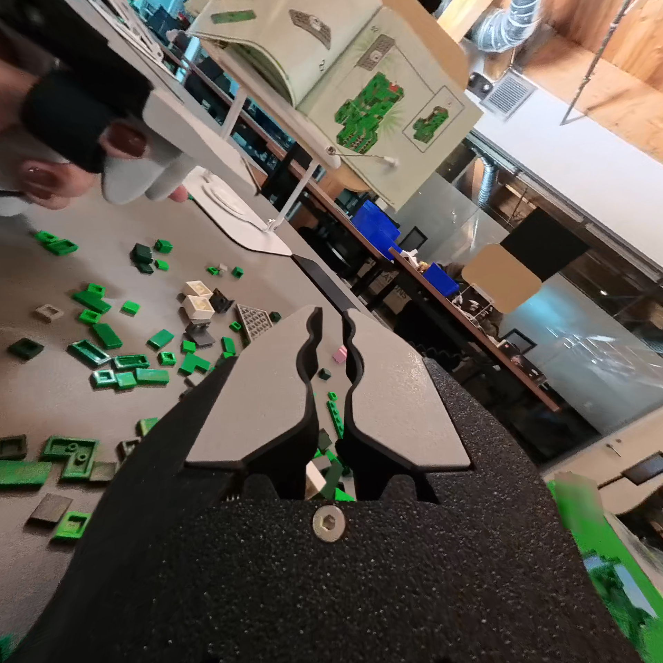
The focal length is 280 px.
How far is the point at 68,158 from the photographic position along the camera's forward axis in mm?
127

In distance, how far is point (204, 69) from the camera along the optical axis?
2741 millimetres

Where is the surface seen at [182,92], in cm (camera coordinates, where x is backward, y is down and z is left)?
(-71.3, -61.3, 38.2)

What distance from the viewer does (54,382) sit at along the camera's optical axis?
0.401 ft

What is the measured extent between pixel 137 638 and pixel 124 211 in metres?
0.305

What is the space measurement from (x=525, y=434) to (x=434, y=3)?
13.305 feet

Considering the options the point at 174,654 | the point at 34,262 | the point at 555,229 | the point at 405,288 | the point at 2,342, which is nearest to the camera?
the point at 174,654

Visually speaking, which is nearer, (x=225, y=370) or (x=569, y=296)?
(x=225, y=370)

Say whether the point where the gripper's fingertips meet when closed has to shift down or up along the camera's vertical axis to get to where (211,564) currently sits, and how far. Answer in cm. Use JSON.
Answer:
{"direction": "down", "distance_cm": 4.7}

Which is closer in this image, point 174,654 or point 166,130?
point 174,654

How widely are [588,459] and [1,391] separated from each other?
446.0cm

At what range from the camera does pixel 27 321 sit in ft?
0.433

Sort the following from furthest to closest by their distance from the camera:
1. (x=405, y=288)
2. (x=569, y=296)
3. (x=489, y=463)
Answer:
1. (x=569, y=296)
2. (x=405, y=288)
3. (x=489, y=463)

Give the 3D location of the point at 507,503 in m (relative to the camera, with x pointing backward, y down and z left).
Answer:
(-0.056, 0.035, -0.035)

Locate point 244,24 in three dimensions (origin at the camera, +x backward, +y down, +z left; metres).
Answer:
(-0.324, -0.357, 0.101)

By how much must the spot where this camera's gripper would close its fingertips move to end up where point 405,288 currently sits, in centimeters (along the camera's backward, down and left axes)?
(-157.7, -25.6, -45.8)

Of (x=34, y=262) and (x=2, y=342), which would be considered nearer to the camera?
(x=2, y=342)

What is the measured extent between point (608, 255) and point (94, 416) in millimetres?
4267

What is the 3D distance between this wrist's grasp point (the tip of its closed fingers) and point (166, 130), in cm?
11.1

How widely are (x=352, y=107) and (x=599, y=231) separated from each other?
155.02 inches

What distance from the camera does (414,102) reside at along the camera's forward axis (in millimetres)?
381

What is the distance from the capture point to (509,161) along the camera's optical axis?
3192 millimetres

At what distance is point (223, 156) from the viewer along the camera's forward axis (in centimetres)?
13.9

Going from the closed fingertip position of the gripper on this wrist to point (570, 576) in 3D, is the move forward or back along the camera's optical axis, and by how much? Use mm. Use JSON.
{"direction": "back", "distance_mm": 96}

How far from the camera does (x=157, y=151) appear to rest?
13.5 centimetres

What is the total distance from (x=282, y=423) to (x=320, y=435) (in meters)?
0.143

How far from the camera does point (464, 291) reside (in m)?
1.577
